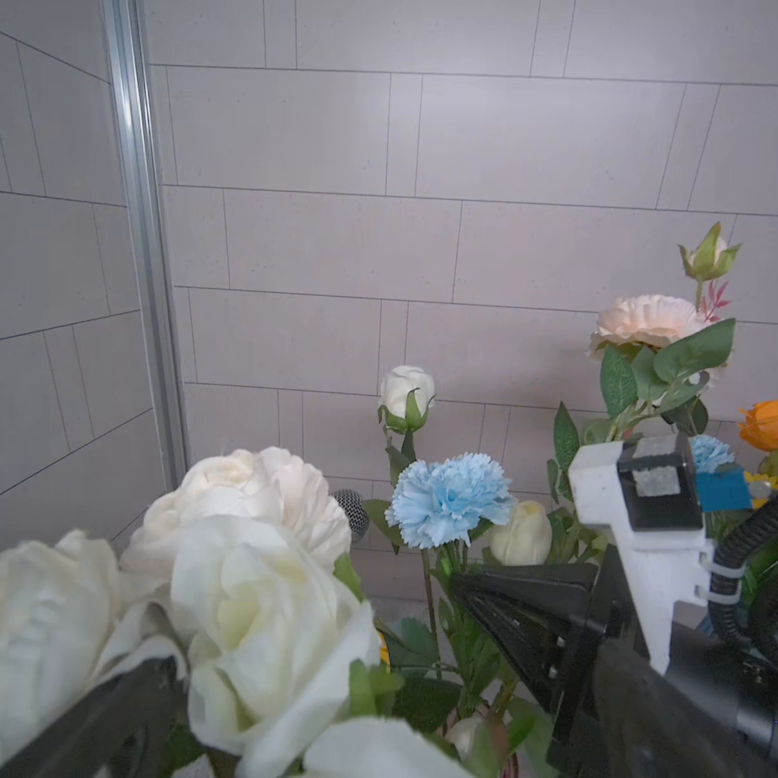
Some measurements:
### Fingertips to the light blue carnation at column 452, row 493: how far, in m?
The gap from the gripper tips to the light blue carnation at column 452, row 493 is around 0.153 m.

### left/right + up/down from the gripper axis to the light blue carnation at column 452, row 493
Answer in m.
The alignment correction needed for the light blue carnation at column 452, row 493 in the gripper's own frame is 0.033 m right and 0.069 m down.

